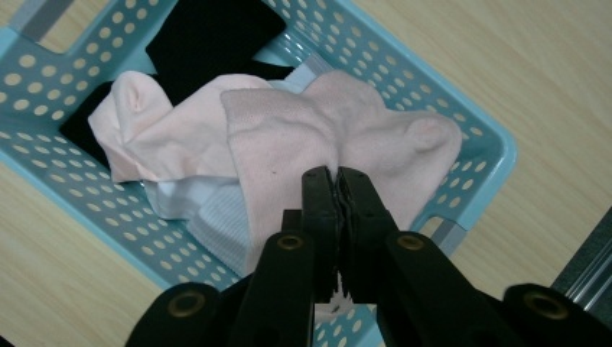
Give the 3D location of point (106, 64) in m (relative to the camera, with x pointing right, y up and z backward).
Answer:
(-0.163, 0.089, -0.255)

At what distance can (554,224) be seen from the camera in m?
0.281

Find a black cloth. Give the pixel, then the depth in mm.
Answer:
[208,33], 254 mm

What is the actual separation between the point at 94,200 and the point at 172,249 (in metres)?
0.061

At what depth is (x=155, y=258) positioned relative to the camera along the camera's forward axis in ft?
0.658

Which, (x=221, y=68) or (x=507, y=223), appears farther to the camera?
(x=507, y=223)

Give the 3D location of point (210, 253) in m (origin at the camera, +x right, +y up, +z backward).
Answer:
(-0.078, -0.066, -0.257)

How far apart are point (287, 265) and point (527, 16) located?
0.339 m

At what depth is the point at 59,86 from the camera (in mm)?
232

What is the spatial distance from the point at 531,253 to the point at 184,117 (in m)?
0.317

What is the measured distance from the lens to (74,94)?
0.811 ft

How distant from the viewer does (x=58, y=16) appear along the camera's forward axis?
0.657 ft

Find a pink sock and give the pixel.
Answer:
[289, 136]

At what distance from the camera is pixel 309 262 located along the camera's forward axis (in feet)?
0.214

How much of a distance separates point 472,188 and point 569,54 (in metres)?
0.195

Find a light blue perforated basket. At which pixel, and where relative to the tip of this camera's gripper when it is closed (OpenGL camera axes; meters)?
[477,126], offset (0.103, 0.037, -0.091)

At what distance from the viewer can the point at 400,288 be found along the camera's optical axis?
62mm

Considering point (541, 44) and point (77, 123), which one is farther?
point (541, 44)

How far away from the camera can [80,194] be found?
0.203 meters

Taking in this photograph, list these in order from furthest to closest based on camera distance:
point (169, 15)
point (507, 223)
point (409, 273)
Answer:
point (507, 223)
point (169, 15)
point (409, 273)
